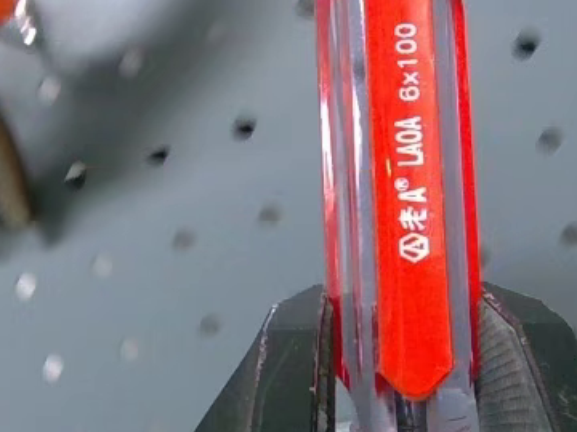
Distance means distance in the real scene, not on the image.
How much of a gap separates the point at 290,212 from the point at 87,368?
0.078 metres

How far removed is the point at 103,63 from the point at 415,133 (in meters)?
0.119

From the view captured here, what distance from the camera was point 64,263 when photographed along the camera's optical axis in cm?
18.9

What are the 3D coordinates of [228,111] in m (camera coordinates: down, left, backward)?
(-0.029, 0.016, -0.178)

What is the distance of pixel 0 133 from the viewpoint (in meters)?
0.177

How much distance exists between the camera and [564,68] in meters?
0.169

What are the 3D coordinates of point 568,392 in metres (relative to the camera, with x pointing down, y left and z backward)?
(0.020, -0.031, -0.067)

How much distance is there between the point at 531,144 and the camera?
172mm

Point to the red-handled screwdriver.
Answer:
[401, 183]

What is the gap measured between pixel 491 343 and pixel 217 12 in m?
0.125

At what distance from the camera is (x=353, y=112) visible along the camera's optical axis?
9.2 cm

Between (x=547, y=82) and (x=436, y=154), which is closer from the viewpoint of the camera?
(x=436, y=154)

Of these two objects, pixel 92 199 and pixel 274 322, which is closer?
pixel 274 322

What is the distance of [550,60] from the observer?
0.169 m

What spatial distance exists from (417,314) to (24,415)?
15.6 centimetres

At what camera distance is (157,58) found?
17.9cm

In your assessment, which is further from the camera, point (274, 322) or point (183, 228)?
point (183, 228)

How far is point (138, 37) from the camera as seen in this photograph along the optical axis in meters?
0.179
